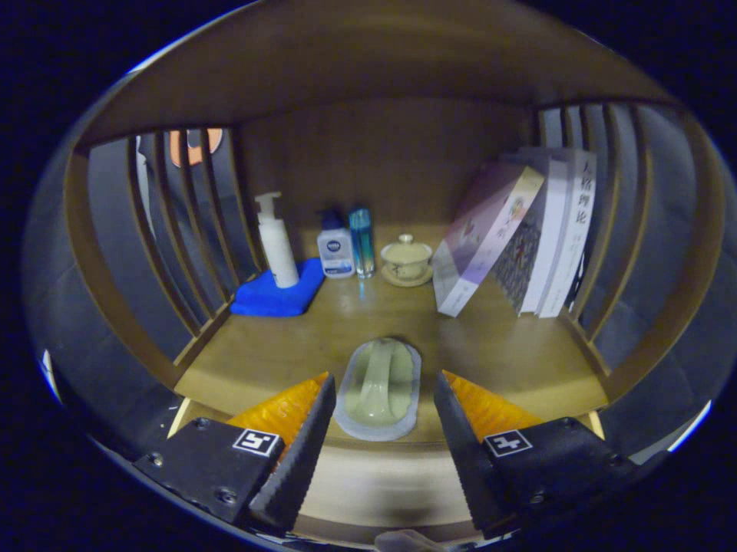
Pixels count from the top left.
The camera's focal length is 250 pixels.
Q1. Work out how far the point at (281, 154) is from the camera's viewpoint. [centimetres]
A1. 35.9 centimetres

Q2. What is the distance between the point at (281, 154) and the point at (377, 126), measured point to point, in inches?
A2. 6.7 inches

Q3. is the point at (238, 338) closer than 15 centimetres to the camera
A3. no

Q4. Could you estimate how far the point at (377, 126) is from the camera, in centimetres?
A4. 31.7 centimetres

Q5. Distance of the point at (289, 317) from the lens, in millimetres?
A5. 353 millimetres

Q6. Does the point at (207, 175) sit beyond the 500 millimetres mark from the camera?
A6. no

